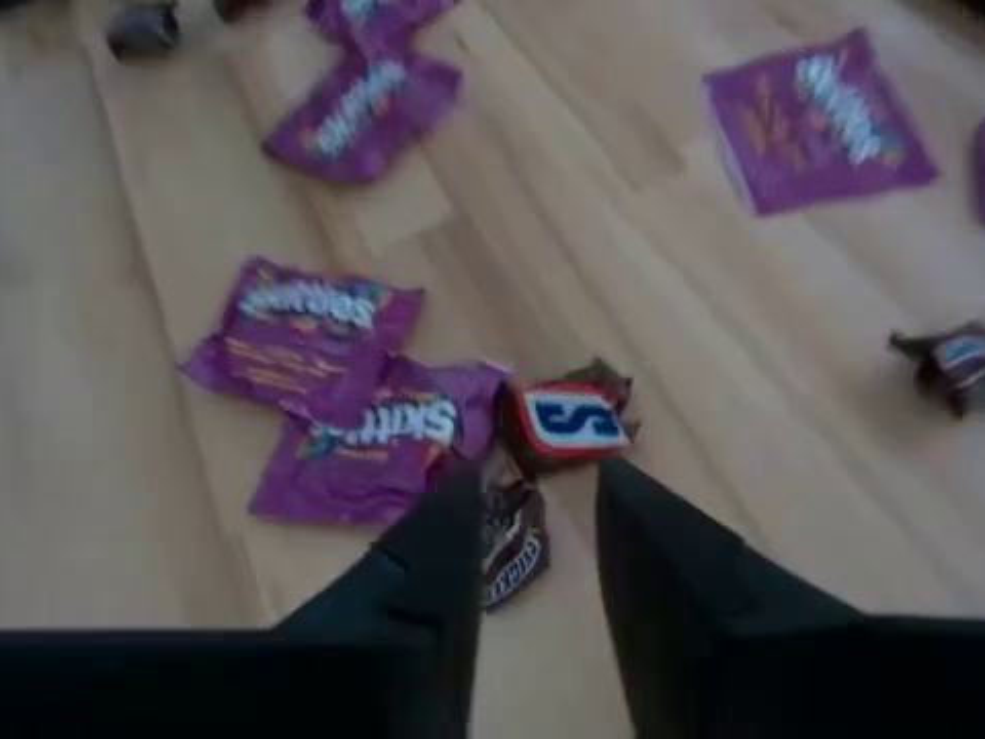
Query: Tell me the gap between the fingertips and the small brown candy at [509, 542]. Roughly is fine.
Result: ~97 millimetres
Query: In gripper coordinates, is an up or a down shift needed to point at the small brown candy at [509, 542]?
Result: down
